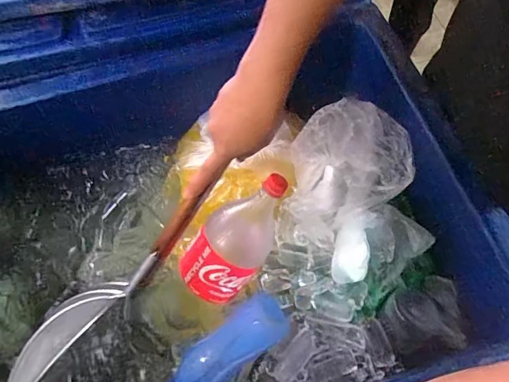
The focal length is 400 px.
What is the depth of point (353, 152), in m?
0.586
